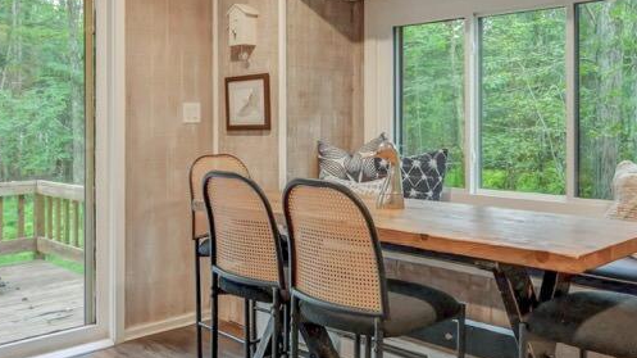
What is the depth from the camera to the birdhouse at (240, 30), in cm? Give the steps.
Edges: (243, 3), (241, 63)
Actual size parallel to the image plane ≈ 35.4 cm
Apparent size = √((243 − 241)² + (63 − 3)²) = 60 px
Focal length ≈ 640 px
Distance = focal length × actual size ÷ apparent size = 640 × 35.4 ÷ 60 = 377.6 cm
